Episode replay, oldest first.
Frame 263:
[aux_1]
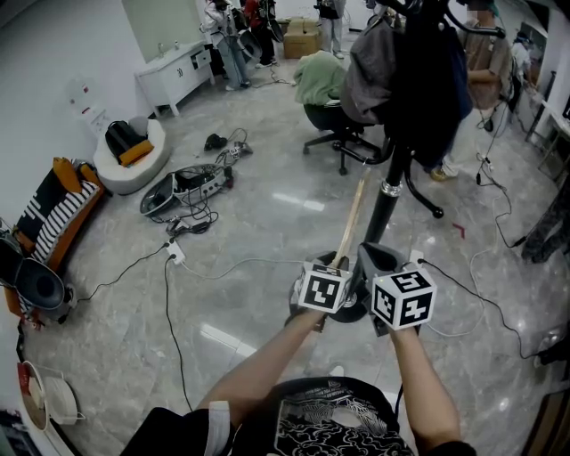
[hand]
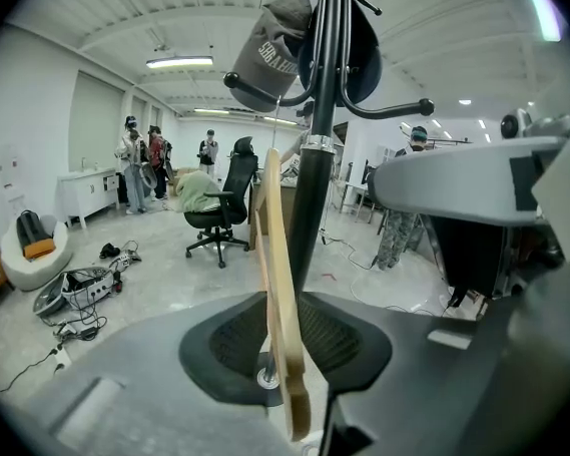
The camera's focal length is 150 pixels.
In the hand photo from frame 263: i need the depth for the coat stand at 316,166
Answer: 0.7 feet
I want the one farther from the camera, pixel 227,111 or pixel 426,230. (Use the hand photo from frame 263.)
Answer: Pixel 227,111
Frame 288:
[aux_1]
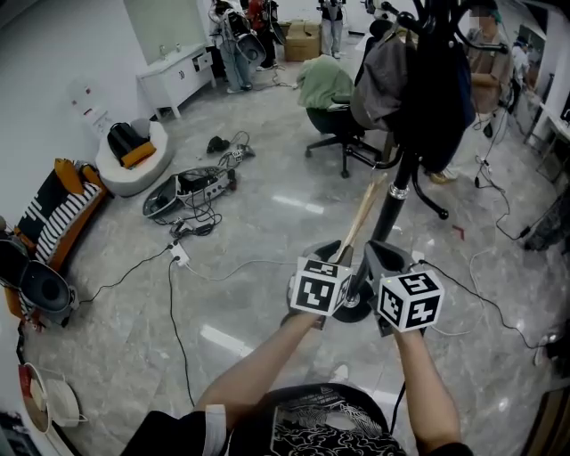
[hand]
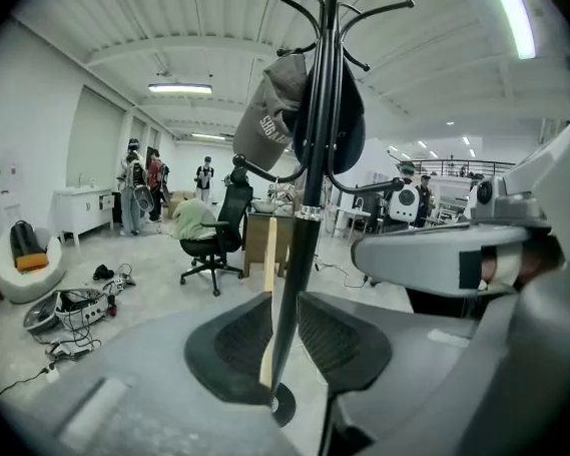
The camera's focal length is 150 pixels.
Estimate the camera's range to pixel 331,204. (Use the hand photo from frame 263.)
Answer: 13.5 feet
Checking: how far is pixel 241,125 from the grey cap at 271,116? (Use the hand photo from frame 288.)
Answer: 0.3 feet
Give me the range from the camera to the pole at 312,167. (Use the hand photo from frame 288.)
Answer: 0.8 feet
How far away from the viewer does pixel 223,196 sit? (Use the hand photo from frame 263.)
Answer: 3.9 feet
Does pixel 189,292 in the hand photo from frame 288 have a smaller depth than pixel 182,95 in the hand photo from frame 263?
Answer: Yes
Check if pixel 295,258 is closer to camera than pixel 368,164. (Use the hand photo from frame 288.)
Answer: Yes
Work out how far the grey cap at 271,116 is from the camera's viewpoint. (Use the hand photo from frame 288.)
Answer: 0.7 feet
